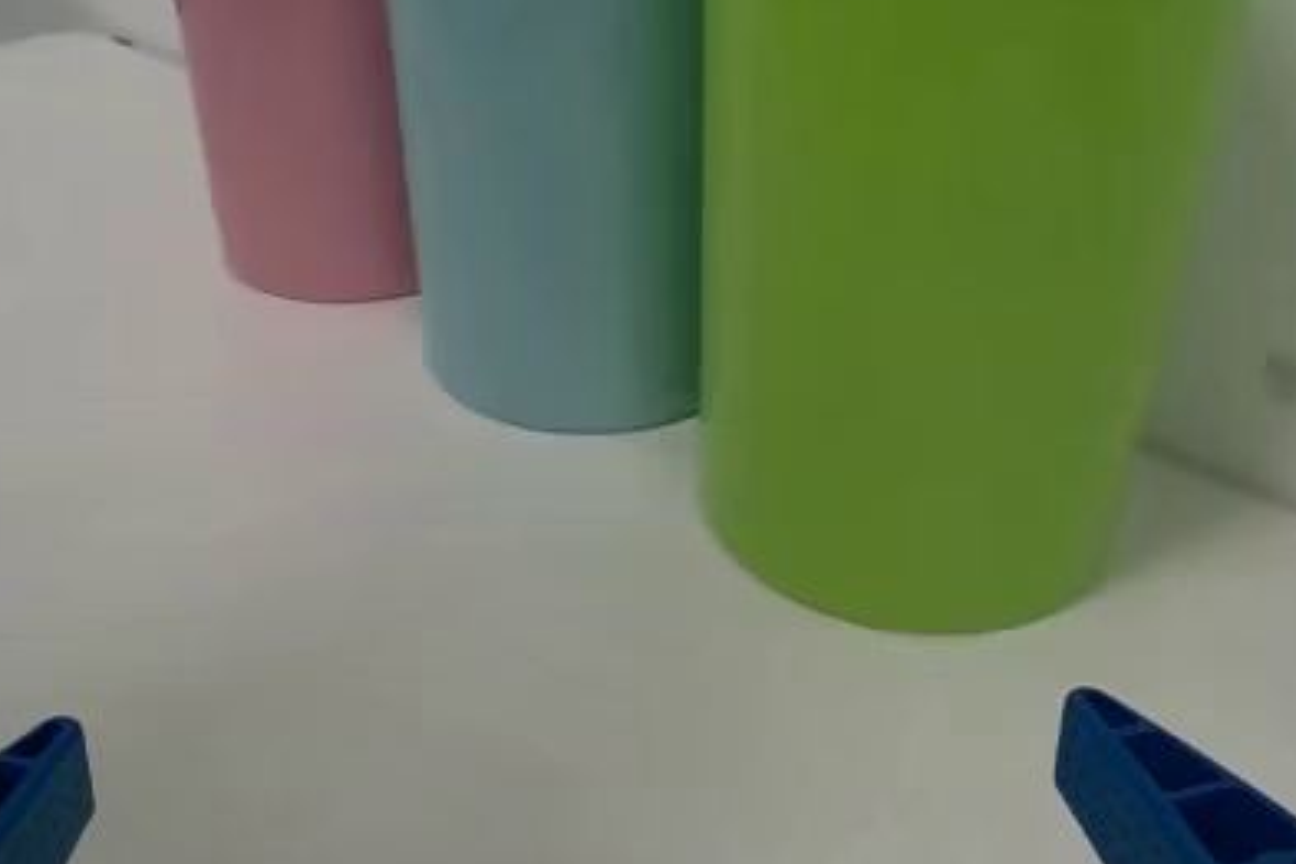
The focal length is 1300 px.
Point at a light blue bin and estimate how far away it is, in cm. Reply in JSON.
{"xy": [545, 11], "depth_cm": 43.7}
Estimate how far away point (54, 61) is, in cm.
99.4
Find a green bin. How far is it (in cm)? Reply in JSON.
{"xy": [951, 173], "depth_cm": 34.6}
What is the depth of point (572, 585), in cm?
44.3
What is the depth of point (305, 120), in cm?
57.3
